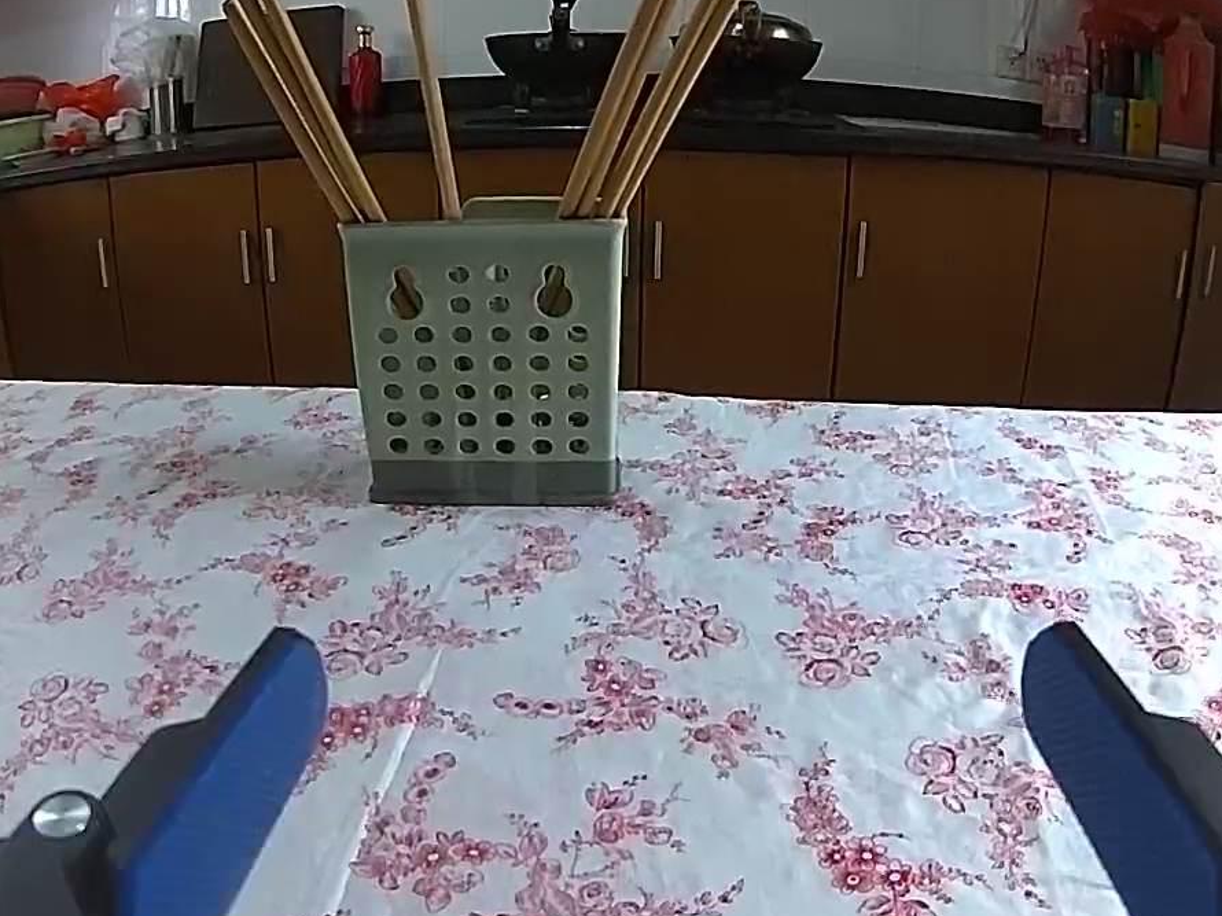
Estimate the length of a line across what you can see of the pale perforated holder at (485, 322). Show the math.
Actual span ≈ 12.7 cm
Opposite edges: (353, 350), (618, 350)
Apparent span = 618 - 353 = 265 px
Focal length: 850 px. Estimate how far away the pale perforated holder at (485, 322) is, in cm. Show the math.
Depth = focal length · actual span / apparent span = 850 · 12.7 / 265 = 40.7 cm
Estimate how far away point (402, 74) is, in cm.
191.8
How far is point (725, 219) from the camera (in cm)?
151.9
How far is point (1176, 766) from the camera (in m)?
0.07
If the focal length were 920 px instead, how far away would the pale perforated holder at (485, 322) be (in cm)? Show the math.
Depth = focal length · actual span / apparent span = 920 · 12.7 / 265 = 44.1 cm
